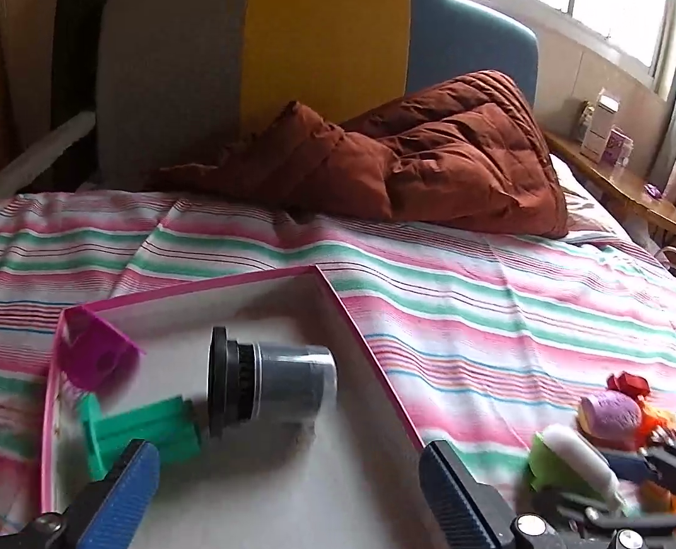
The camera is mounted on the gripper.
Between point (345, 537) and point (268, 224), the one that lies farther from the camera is point (268, 224).
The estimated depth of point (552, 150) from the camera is 42.3 inches.
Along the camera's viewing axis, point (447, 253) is 15.5 inches out.
